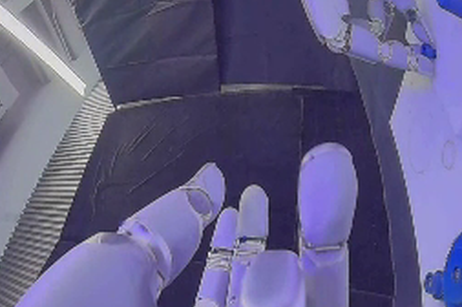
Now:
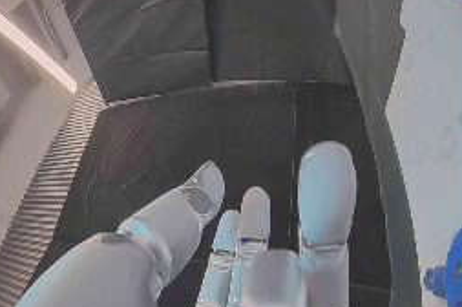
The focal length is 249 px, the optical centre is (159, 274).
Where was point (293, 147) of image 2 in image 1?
[299, 152]
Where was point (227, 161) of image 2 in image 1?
[234, 166]
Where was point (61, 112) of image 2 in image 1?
[69, 112]
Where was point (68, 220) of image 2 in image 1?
[75, 219]
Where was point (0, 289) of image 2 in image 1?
[7, 287]
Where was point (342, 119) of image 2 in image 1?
[347, 127]
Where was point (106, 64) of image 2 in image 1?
[116, 67]
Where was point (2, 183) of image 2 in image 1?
[10, 182]
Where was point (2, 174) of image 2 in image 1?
[10, 173]
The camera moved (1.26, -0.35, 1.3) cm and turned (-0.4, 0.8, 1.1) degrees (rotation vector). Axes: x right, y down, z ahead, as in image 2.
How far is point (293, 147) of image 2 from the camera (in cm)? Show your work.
Match in image 1: (299, 152)
Lens distortion: too large to triangulate
Depth: about 84.7 cm
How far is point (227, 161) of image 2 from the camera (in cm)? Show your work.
Match in image 1: (234, 166)
Lens distortion: too large to triangulate
Depth: about 92.3 cm
